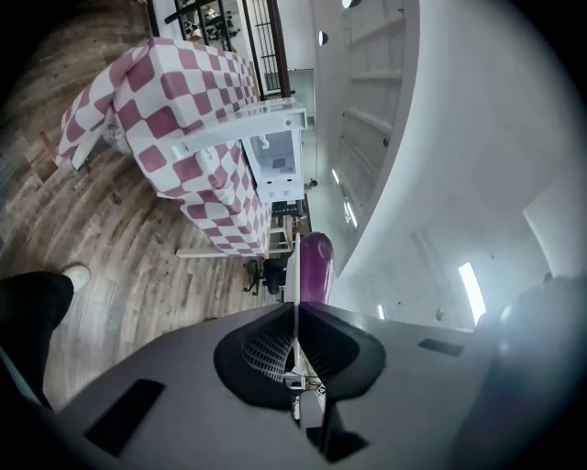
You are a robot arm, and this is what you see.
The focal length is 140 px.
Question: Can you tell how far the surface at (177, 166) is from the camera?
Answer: 274 mm.

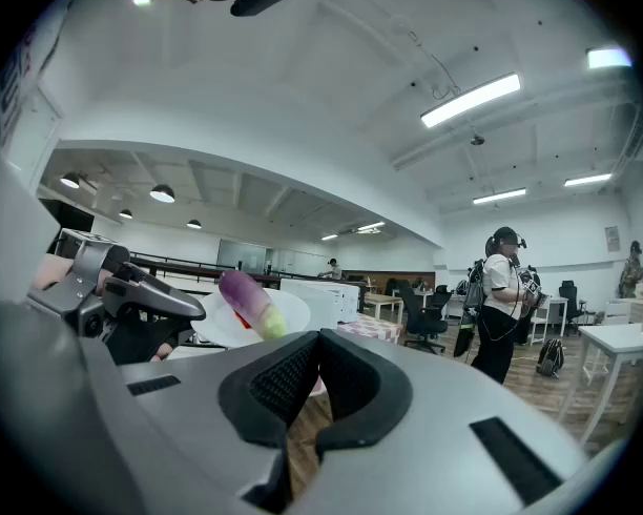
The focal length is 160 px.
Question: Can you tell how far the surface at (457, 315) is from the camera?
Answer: 3211 mm.

